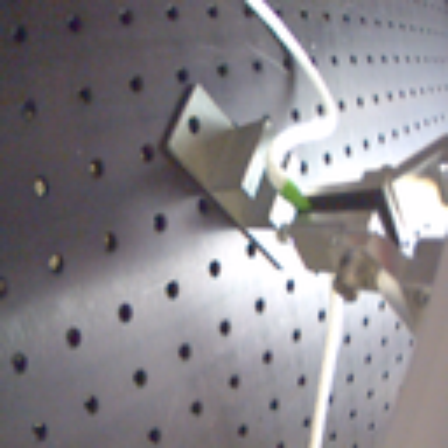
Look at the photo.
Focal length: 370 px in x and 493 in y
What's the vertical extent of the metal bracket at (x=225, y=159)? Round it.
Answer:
0.03 metres
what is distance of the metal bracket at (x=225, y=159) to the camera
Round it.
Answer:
0.18 metres
